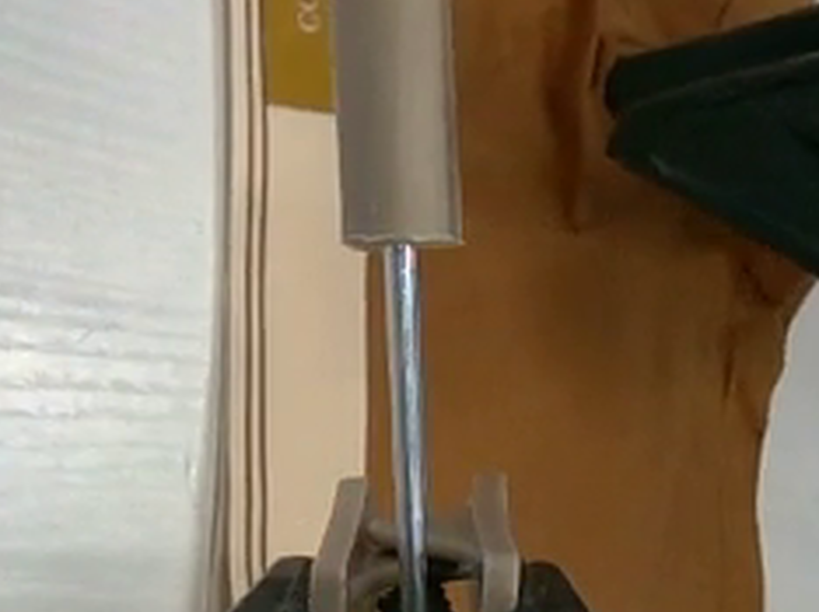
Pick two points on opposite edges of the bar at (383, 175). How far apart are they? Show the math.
Physical size ≈ 1.0 cm
Edge pixels: (339, 177), (455, 173)
Size in pixels = √((455 − 339)² + (177 − 173)²) = 116 px
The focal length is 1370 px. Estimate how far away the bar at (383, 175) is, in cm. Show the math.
Distance from the camera = focal length × physical size / size in pixels = 1370 × 1.0 / 116 = 11.8 cm
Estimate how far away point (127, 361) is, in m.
0.25
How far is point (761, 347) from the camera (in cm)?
41.5
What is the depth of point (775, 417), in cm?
43.8
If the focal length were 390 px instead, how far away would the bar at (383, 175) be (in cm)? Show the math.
Distance from the camera = focal length × physical size / size in pixels = 390 × 1.0 / 116 = 3.4 cm
